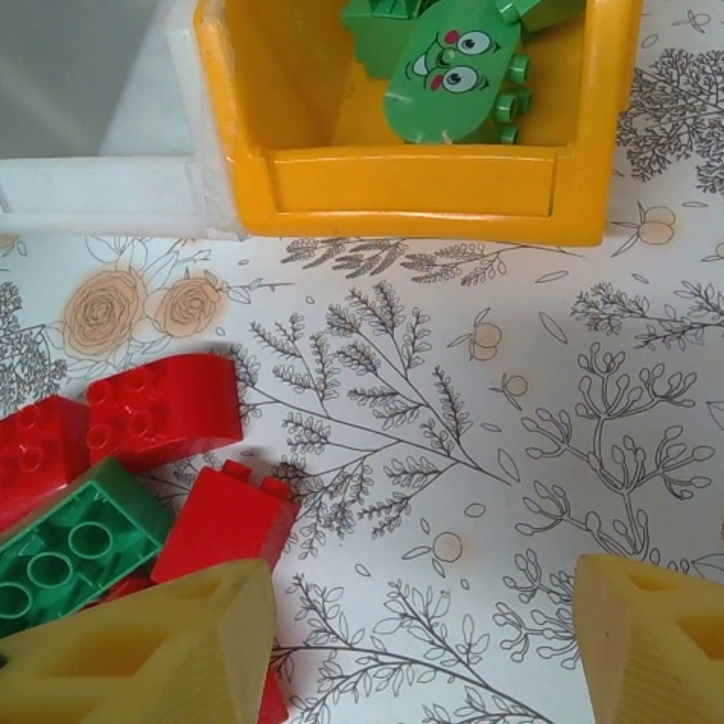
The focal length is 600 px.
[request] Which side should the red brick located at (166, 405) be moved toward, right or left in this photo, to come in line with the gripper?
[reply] Right.
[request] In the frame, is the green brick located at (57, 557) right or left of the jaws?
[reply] Left.
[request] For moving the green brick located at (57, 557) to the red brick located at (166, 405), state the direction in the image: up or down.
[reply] Up.
